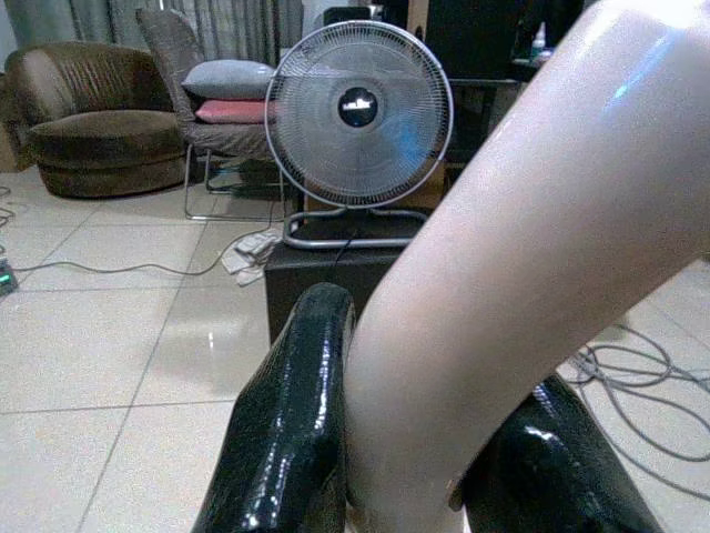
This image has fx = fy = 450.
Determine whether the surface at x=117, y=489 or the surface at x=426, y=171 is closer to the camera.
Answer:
The surface at x=117, y=489, I think.
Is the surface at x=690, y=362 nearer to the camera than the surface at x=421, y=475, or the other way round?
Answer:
The surface at x=421, y=475 is nearer.
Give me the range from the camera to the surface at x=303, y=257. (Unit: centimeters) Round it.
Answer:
Depth: 102 cm.
